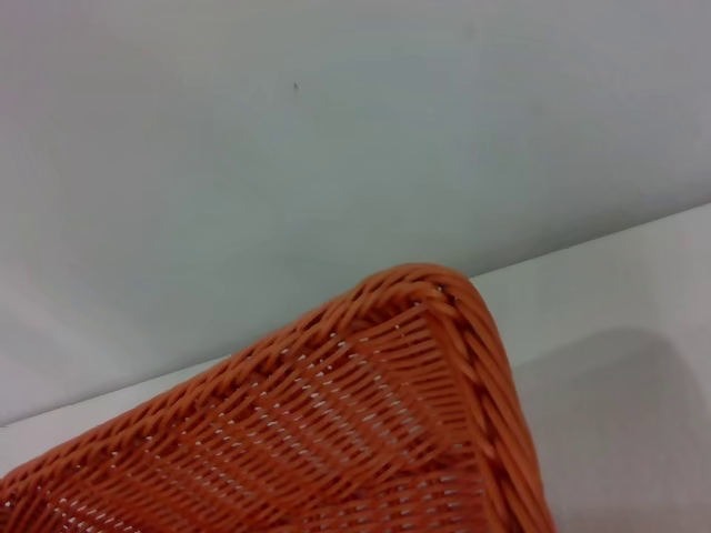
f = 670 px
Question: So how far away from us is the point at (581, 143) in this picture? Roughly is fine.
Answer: 34 cm.

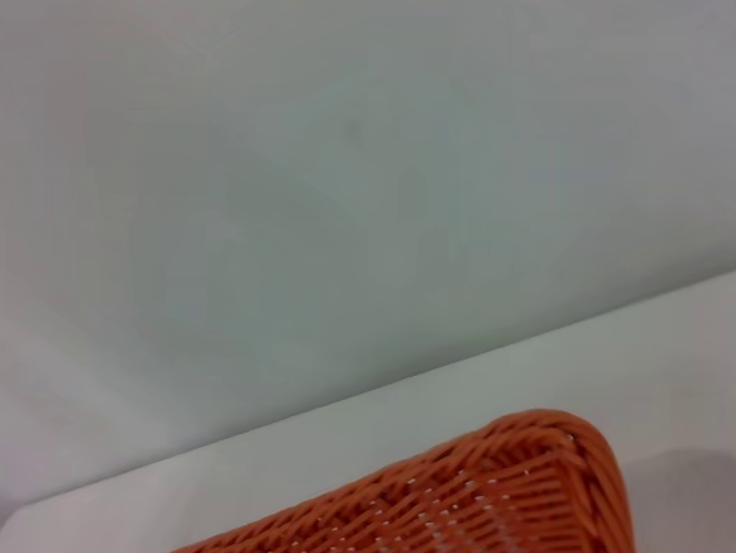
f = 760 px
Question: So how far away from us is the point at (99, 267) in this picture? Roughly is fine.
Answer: 46 cm.

